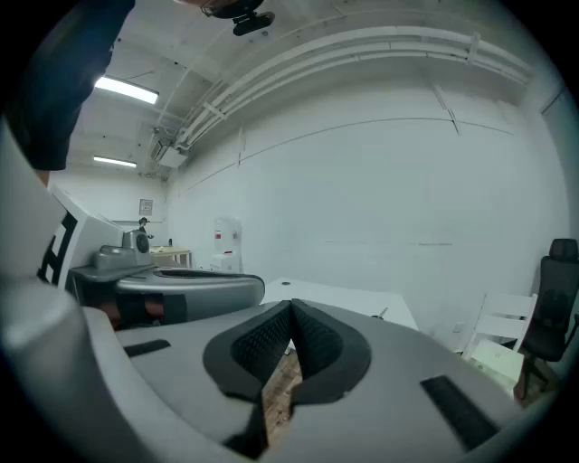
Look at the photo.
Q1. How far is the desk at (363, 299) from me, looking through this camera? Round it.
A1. 70 cm

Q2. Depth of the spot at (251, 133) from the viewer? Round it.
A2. 164 cm

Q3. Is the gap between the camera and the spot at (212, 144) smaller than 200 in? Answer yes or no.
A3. yes

